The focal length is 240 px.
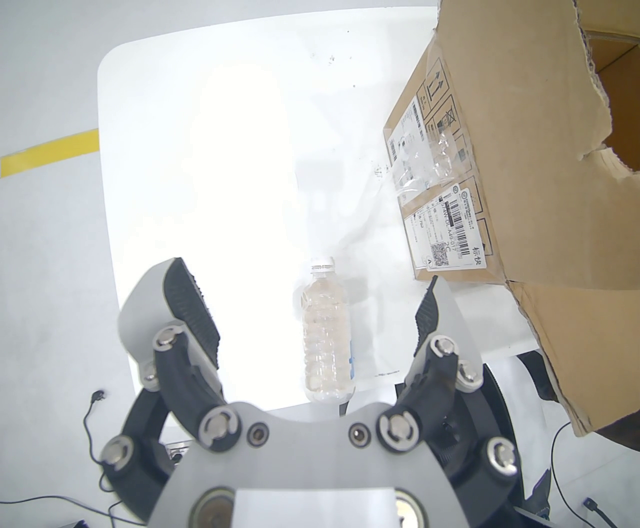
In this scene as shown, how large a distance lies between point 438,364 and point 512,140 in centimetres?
16.8

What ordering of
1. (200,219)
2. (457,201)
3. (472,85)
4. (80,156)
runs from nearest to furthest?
1. (472,85)
2. (457,201)
3. (200,219)
4. (80,156)

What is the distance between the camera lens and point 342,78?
0.356 meters

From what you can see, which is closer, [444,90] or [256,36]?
[444,90]

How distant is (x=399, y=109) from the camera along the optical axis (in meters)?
0.302

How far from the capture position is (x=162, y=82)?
0.342 m

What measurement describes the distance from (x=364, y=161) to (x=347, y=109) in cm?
8.4

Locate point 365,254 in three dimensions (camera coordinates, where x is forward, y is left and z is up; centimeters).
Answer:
(35.2, -8.1, 1.9)

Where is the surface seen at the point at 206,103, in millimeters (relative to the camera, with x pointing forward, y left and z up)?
(344, 156, 245)

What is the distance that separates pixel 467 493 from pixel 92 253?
1275 mm

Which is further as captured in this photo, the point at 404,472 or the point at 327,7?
the point at 327,7

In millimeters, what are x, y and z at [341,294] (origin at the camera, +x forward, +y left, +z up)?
(326, -42, -37)

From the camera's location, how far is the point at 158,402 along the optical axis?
0.078 metres

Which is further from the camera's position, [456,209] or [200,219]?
[200,219]

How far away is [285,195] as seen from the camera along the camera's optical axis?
1.140 feet

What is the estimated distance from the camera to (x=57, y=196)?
0.920m

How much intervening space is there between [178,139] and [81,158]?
1.008 meters

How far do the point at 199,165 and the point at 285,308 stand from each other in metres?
0.243

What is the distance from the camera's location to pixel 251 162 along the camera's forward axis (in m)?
0.346

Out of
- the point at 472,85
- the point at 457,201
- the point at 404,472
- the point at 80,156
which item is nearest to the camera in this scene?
the point at 404,472

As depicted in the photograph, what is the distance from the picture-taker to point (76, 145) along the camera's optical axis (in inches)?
36.67

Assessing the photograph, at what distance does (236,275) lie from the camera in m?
0.340

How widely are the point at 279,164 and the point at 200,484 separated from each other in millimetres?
360
